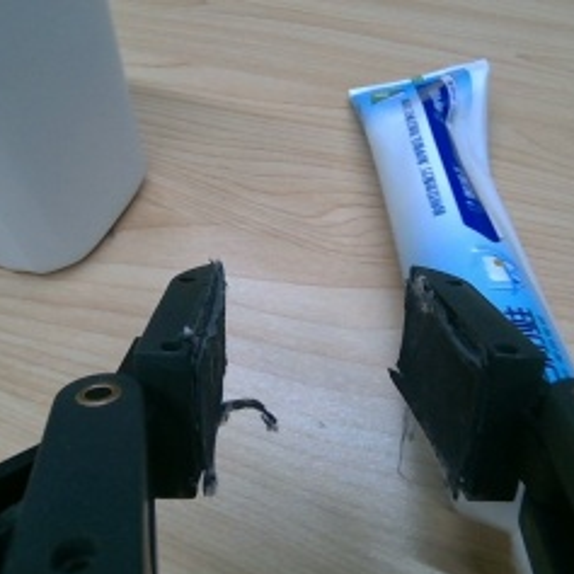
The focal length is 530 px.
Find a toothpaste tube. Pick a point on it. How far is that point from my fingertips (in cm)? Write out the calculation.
Where the fingertips would meet: pixel (314, 321), depth ≈ 11.2 cm
Toothpaste tube: pixel (422, 115), depth ≈ 18.8 cm
Ahead = object depth - fingertip depth = 18.8 - 11.2 = 7.6 cm
Right of the fingertips ≈ 4.5 cm
Down from the fingertips ≈ -6.9 cm
Total distance = √(ahead² + right² + down²) = √(7.6² + 4.5² + (-6.9)²) = 11.2 cm
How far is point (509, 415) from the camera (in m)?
0.075
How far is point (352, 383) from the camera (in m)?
0.159
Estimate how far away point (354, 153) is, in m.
0.220
